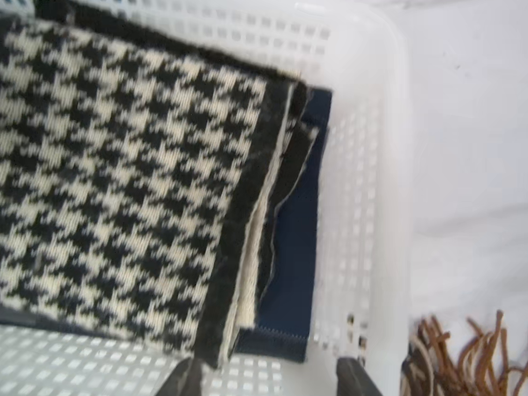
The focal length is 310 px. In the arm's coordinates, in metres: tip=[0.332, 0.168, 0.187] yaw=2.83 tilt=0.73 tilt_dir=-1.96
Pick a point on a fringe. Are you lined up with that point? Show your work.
Fringe: pixel (510, 378)
Spot straight below the gripper: (258, 323)
Error right in the picture ≈ 0.216 m
Error up in the picture ≈ -0.043 m
Picture right, in the arm's axes = (cos(yaw), sin(yaw)) = (cos(2.83), sin(2.83)) = (-0.952, 0.307)
Picture up, in the arm's axes = (-sin(yaw), cos(yaw)) = (-0.307, -0.952)
Move = error right × picture right + error up × picture up = 0.216 × (-0.952, 0.307) + (-0.043) × (-0.307, -0.952) = (-0.192, 0.107) m
Target = tip + move = (0.332, 0.168) + (-0.192, 0.107) = (0.140, 0.275) m
Length of the move = √((-0.192)² + 0.107²) = 0.220 m
Lined up (within 0.02 m)? 0.220 ≥ 0.02, so no
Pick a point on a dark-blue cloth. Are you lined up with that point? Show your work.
Dark-blue cloth: pixel (301, 234)
Spot straight below the gripper: (258, 323)
Error right in the picture ≈ 0.035 m
Error up in the picture ≈ 0.065 m
Picture right, in the arm's axes = (cos(yaw), sin(yaw)) = (cos(2.83), sin(2.83)) = (-0.952, 0.307)
Picture up, in the arm's axes = (-sin(yaw), cos(yaw)) = (-0.307, -0.952)
Move = error right × picture right + error up × picture up = 0.035 × (-0.952, 0.307) + 0.065 × (-0.307, -0.952) = (-0.053, -0.051) m
Target = tip + move = (0.332, 0.168) + (-0.053, -0.051) = (0.279, 0.117) m
Length of the move = √((-0.053)² + (-0.051)²) = 0.074 m
Lined up (within 0.02 m)? 0.074 ≥ 0.02, so no
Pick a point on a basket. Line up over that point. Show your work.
Basket: pixel (389, 114)
Spot straight below the gripper: (258, 323)
Error right in the picture ≈ 0.079 m
Error up in the picture ≈ 0.124 m
Picture right, in the arm's axes = (cos(yaw), sin(yaw)) = (cos(2.83), sin(2.83)) = (-0.952, 0.307)
Picture up, in the arm's axes = (-sin(yaw), cos(yaw)) = (-0.307, -0.952)
Move = error right × picture right + error up × picture up = 0.079 × (-0.952, 0.307) + 0.124 × (-0.307, -0.952) = (-0.113, -0.094) m
Target = tip + move = (0.332, 0.168) + (-0.113, -0.094) = (0.219, 0.074) m
Length of the move = √((-0.113)² + (-0.094)²) = 0.147 m
Lined up to begin with (within 0.02 m)? 0.147 ≥ 0.02, so no
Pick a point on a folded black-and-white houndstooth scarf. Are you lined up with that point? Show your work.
Folded black-and-white houndstooth scarf: pixel (104, 172)
Spot straight below the gripper: (258, 323)
Error right in the picture ≈ -0.108 m
Error up in the picture ≈ 0.095 m
Picture right, in the arm's axes = (cos(yaw), sin(yaw)) = (cos(2.83), sin(2.83)) = (-0.952, 0.307)
Picture up, in the arm's axes = (-sin(yaw), cos(yaw)) = (-0.307, -0.952)
Move = error right × picture right + error up × picture up = -0.108 × (-0.952, 0.307) + 0.095 × (-0.307, -0.952) = (0.074, -0.124) m
Target = tip + move = (0.332, 0.168) + (0.074, -0.124) = (0.406, 0.044) m
Length of the move = √(0.074² + (-0.124)²) = 0.144 m
Lined up (within 0.02 m)? 0.144 ≥ 0.02, so no
